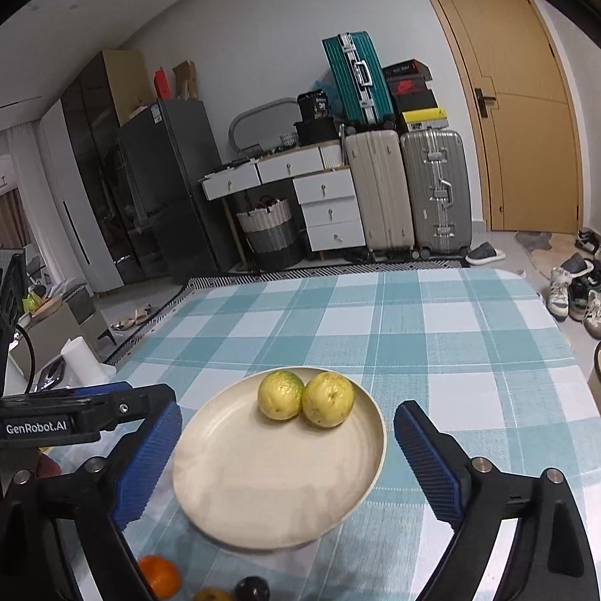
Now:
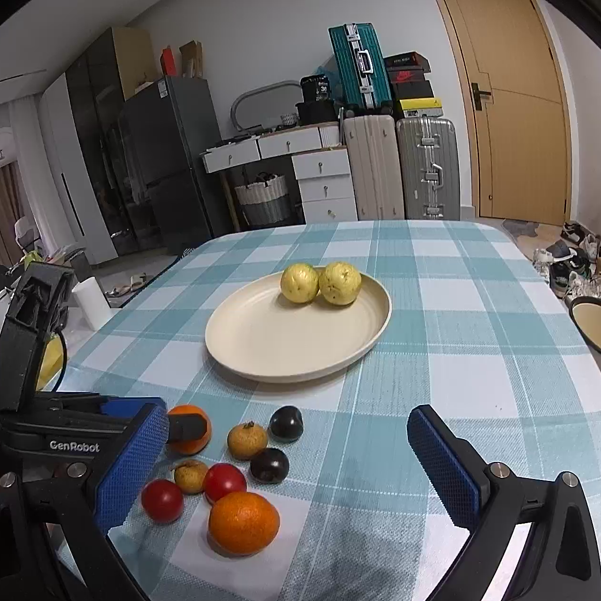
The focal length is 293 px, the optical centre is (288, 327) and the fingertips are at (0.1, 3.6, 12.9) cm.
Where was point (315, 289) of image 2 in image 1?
[298, 409]
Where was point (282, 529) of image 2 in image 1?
out of view
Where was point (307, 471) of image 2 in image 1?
out of view
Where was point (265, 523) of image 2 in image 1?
out of view
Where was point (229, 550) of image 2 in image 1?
out of view
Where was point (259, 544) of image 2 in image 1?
out of view
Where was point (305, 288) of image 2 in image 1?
[286, 409]
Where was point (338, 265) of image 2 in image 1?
[324, 381]
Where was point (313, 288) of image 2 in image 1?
[295, 408]
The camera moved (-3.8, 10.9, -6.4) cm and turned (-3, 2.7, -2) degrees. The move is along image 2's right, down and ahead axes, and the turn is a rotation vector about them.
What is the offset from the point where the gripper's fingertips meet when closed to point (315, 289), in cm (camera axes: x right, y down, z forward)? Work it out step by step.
Same point in image 1: (298, 409)
Lens distortion: small
Corrected for the turn = (298, 409) rotated by (3, -2.7, 2) degrees = (282, 393)
Parallax in y = 393 - 289 = 104 px
Pixels from centre = 393 - 327 = 66 px
Depth = (focal length * move down - pixels from centre * move ahead) / parallax = (293 * 10.9 - 66 * (-6.4)) / 104 = (3193.7 - (-422.4)) / 104 = 3616.1 / 104 = 34.8 cm
Right of the camera = (x - centre x) * depth / focal length = (315 - 288) * 34.8 / 293 = 3.2 cm
Down from the camera = (y - centre y) * depth / focal length = (289 - 327) * 34.8 / 293 = -4.5 cm
From the fingertips = (right, down, depth) - fingertips = (3.2, -4.5, 34.8) - (0.1, 3.6, 12.9) = (3.1, -8.1, 21.9) cm
Is that point where the fingertips would close? no
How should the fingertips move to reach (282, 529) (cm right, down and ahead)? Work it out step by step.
Same point in image 1: out of view, so can't triangulate
Depth by eye ≈ 15.7 cm
Right of the camera ≈ -0.4 cm
Down from the camera ≈ 13.1 cm
From the fingertips = (right, down, depth) - fingertips = (-0.4, 13.1, 15.7) - (0.1, 3.6, 12.9) = (-0.5, 9.5, 2.8) cm
Is that point where the fingertips would close? no
